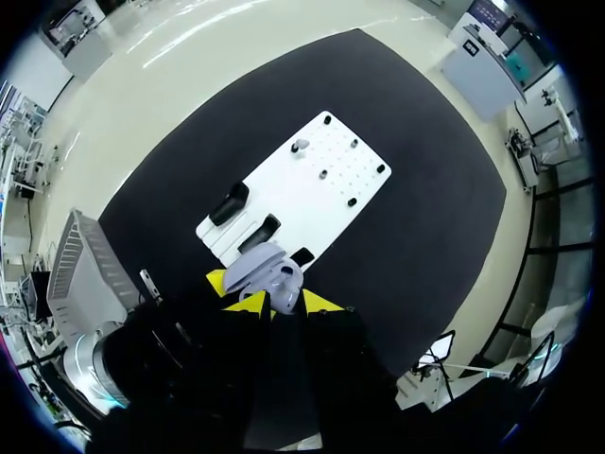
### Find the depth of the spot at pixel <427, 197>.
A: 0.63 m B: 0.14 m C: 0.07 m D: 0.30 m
D: 0.30 m

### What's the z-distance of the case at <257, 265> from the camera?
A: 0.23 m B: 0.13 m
B: 0.13 m

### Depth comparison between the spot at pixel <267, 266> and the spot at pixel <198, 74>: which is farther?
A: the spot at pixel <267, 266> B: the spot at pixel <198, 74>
B: the spot at pixel <198, 74>

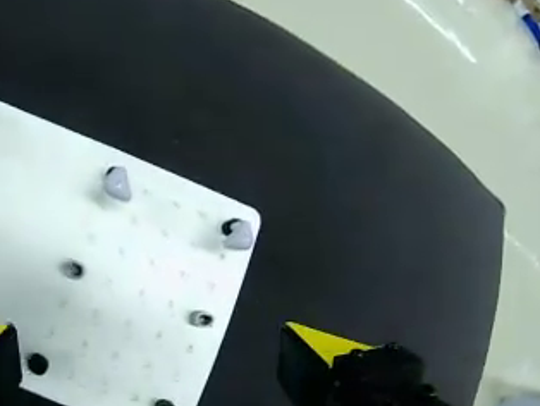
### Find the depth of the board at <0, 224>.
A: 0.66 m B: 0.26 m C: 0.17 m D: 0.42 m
C: 0.17 m

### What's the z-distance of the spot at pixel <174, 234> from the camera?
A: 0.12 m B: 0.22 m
B: 0.22 m

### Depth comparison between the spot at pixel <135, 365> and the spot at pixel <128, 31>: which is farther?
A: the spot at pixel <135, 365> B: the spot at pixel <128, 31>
B: the spot at pixel <128, 31>

